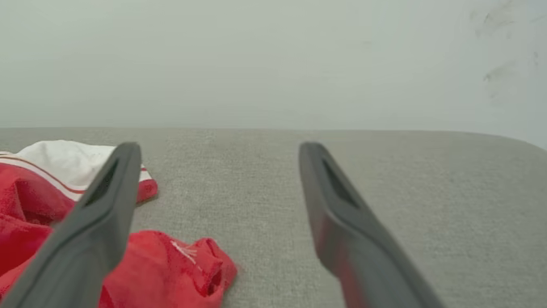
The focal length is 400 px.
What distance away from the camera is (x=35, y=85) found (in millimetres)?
673

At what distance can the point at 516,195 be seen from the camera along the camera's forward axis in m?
0.40

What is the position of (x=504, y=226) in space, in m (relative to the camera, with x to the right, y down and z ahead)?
(0.188, 0.059, 0.352)

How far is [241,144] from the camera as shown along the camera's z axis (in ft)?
1.51

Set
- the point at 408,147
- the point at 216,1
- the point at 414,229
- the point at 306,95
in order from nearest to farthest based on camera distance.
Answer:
the point at 414,229, the point at 408,147, the point at 216,1, the point at 306,95

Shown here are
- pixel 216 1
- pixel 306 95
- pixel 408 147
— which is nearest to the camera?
pixel 408 147

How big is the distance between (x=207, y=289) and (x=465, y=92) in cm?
60.4

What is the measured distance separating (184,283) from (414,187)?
247mm

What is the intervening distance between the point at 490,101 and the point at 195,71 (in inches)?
19.62

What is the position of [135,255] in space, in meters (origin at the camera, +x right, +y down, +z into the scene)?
(-0.077, 0.057, 0.214)

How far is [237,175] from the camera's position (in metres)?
0.39

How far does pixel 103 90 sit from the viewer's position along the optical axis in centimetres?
68.1

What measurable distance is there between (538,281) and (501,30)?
18.72 inches

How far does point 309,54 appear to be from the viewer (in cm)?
65.9

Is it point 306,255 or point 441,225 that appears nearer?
point 306,255

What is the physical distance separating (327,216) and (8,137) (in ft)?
1.71

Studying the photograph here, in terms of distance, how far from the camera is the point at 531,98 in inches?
27.62

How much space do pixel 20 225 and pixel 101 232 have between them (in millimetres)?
180

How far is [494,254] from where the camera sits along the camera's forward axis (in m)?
0.32

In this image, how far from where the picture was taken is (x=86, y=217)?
0.255 ft

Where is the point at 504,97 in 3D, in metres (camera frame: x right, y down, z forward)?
(0.378, -0.095, 0.699)

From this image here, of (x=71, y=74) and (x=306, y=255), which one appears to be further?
(x=71, y=74)
